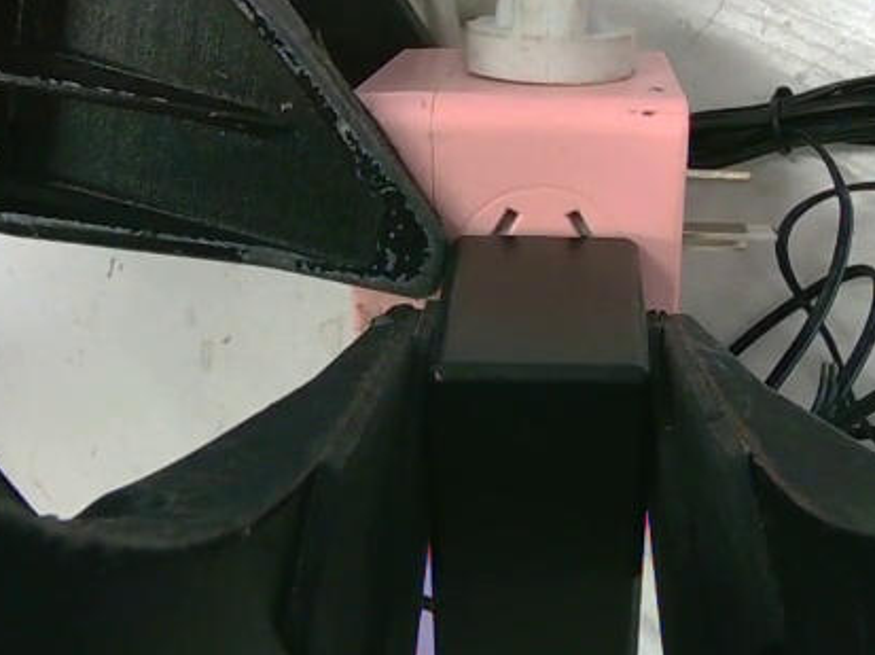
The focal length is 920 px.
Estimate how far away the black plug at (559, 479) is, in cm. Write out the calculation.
Real size ≈ 2.7 cm
Edge pixels: (435, 479), (647, 479)
Apparent size = 647 − 435 = 212 px
Distance = focal length × real size ÷ apparent size = 920 × 2.7 ÷ 212 = 11.7 cm
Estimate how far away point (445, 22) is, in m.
0.226
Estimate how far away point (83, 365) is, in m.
0.365
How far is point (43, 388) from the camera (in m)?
0.376
